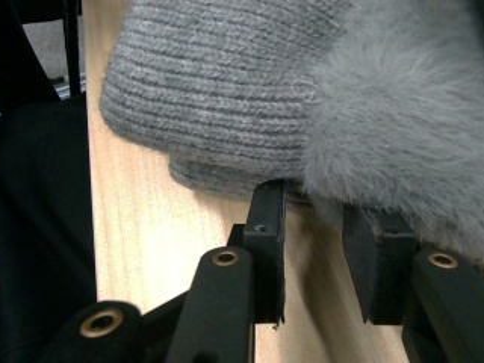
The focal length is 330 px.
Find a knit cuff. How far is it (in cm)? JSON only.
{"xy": [210, 83], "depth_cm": 10.4}
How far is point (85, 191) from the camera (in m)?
0.24
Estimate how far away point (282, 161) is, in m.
0.09
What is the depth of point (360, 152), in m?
0.08
